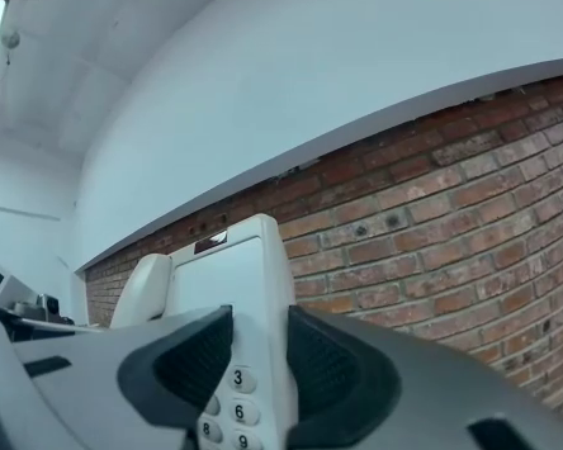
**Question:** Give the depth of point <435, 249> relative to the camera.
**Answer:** It's roughly 16.5 in from the lens.

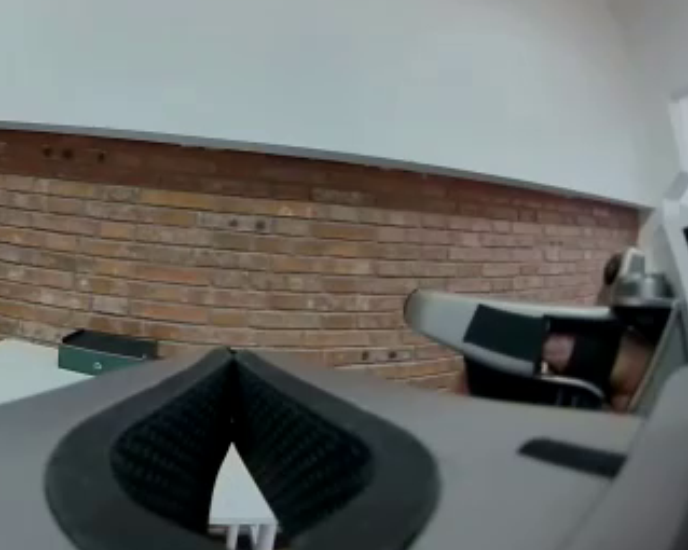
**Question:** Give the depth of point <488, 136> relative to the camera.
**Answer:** It's roughly 47.7 in from the lens.

